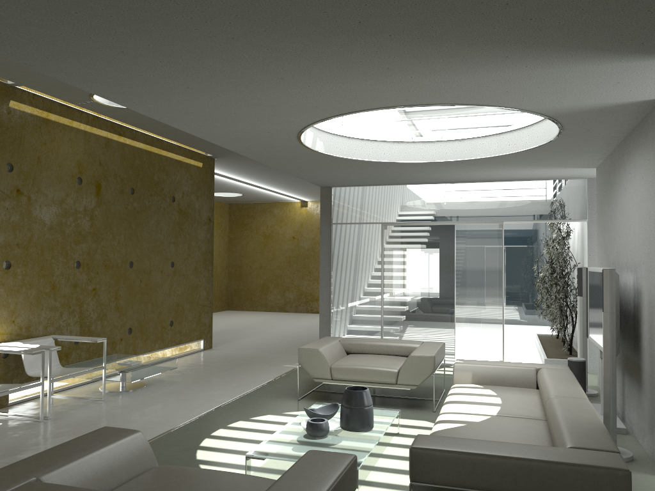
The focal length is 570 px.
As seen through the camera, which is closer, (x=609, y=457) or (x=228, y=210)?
(x=609, y=457)

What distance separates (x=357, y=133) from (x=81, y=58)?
3.61 meters

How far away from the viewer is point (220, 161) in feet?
33.4

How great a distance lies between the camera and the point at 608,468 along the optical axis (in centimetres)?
260

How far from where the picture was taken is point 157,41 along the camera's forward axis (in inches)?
122

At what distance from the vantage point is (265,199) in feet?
53.4

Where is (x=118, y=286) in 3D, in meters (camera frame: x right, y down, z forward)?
(-2.74, 0.54, 7.45)

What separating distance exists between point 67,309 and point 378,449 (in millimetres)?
4077

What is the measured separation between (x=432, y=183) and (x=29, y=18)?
646 cm

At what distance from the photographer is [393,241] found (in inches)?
340

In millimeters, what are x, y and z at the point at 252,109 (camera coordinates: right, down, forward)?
(-587, -1070, 4465)

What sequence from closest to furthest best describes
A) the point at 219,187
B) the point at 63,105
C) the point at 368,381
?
the point at 368,381, the point at 63,105, the point at 219,187

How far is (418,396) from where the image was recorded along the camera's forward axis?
640cm

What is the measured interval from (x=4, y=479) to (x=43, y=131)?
4790mm

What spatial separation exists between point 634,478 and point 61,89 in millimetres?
6274

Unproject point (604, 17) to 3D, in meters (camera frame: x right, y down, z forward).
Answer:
(1.35, -1.11, 2.75)

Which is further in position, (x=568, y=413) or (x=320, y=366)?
(x=320, y=366)

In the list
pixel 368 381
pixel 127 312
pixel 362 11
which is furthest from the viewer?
pixel 127 312

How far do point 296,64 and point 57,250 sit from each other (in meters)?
4.30

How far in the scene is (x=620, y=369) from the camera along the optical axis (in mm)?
5603

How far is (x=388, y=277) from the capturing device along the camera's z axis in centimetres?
863

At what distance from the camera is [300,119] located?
4757 millimetres

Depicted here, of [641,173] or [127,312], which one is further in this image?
[127,312]
